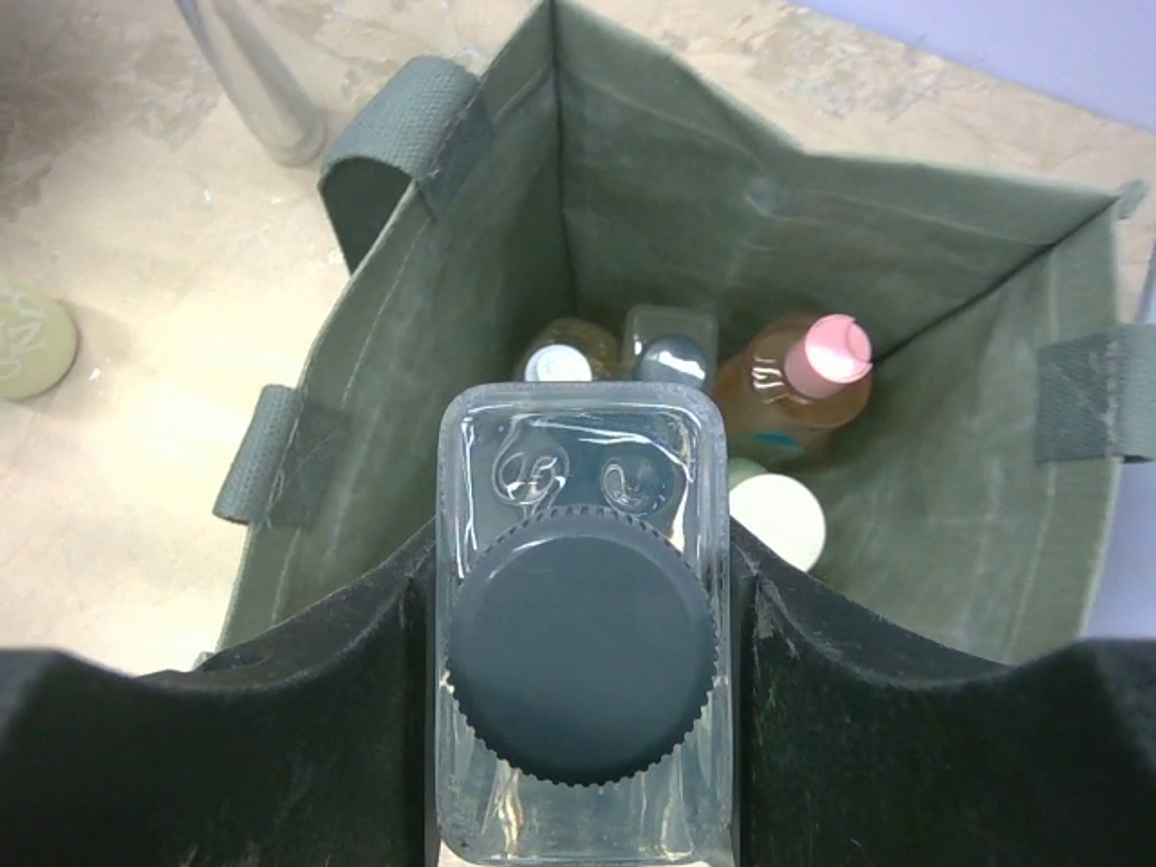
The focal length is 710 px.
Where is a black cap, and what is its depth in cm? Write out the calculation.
Position in the image: (580, 663)
Opposite edges: (581, 508), (581, 783)
Apparent size = 783 - 508 = 275 px
Actual size ≈ 3.4 cm
Depth = focal length * actual size / apparent size = 710 * 3.4 / 275 = 8.8 cm
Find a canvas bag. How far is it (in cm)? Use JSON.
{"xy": [587, 181], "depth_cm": 32.3}
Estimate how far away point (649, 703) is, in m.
0.088
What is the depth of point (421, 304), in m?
0.259
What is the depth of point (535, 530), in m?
0.093
